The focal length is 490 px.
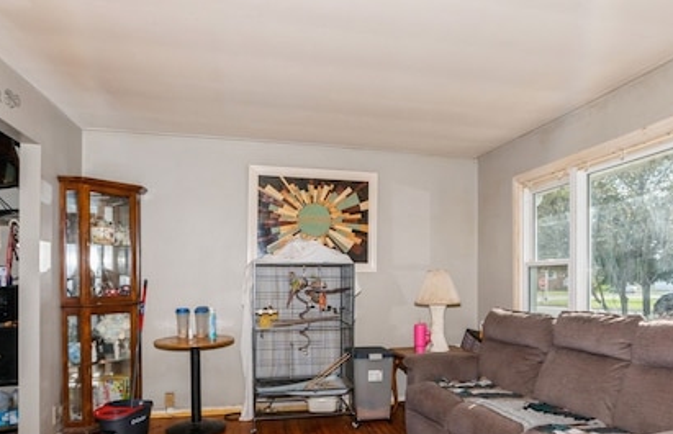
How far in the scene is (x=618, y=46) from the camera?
104 inches

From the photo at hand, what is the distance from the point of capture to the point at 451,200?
16.4 feet

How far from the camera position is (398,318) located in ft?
15.6

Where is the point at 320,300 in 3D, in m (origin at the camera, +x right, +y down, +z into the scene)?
(-0.15, 0.77, 4.45)

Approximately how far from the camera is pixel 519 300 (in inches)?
163

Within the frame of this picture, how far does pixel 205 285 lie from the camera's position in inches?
173

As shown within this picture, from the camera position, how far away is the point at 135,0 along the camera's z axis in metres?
2.30

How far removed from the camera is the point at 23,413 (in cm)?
331

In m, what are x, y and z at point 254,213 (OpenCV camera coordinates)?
(-0.74, -0.02, 4.50)

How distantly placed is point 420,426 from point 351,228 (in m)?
2.01

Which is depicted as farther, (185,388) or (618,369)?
(185,388)

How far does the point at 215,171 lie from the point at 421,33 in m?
2.54

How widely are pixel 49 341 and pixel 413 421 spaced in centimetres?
265

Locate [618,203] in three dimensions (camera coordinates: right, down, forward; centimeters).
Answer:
(196, -9, 336)

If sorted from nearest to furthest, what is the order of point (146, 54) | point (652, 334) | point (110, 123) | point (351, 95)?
point (652, 334), point (146, 54), point (351, 95), point (110, 123)

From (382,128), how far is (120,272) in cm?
247

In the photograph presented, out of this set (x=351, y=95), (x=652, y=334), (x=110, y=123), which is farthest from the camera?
(x=110, y=123)

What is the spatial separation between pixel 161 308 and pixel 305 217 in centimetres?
150

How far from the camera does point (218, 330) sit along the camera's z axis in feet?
14.4

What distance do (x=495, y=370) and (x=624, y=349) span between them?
1010 mm

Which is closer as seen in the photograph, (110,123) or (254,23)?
(254,23)

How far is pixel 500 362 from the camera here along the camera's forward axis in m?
3.34

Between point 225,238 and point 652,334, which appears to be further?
point 225,238
